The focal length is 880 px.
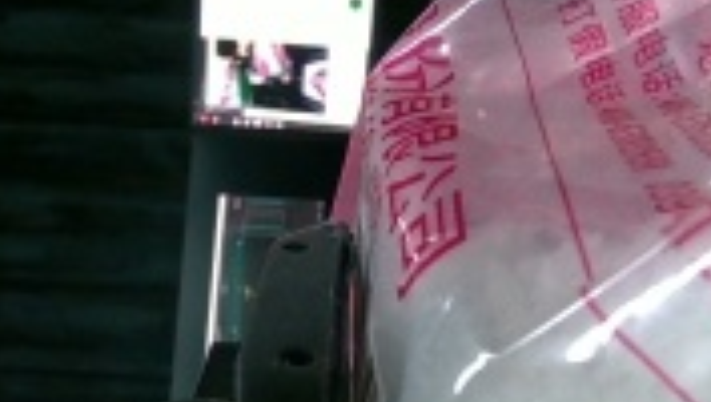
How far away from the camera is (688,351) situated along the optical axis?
0.07 m

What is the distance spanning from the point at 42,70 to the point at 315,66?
0.79 metres

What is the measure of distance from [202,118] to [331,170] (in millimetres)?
274

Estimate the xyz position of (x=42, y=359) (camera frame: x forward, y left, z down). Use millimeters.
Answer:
(2072, 744, 380)

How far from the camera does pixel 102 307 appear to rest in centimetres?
207.7

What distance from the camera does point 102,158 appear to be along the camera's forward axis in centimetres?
212.6

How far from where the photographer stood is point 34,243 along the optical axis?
2.12m

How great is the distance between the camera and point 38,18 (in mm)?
2192

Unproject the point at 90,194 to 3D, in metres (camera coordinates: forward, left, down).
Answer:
(2.117, 0.629, -0.010)

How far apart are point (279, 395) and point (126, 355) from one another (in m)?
2.07

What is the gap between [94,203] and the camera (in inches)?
83.29

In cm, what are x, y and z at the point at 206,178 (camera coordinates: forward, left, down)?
(179.4, 29.9, -4.0)

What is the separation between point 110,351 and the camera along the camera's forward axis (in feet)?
6.76

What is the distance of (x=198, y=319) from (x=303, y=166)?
0.37 metres

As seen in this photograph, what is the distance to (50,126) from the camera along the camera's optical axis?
214.3 cm

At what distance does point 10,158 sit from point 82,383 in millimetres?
568

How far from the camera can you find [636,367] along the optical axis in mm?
69
